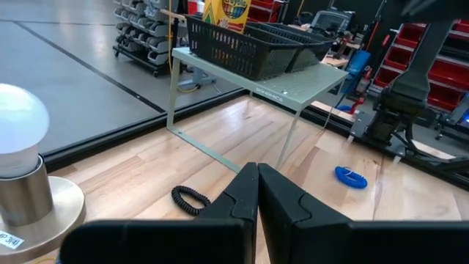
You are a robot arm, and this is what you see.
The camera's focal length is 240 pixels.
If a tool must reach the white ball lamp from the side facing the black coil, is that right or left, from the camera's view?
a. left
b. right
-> b. right
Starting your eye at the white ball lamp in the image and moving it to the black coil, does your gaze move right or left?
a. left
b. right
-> b. right
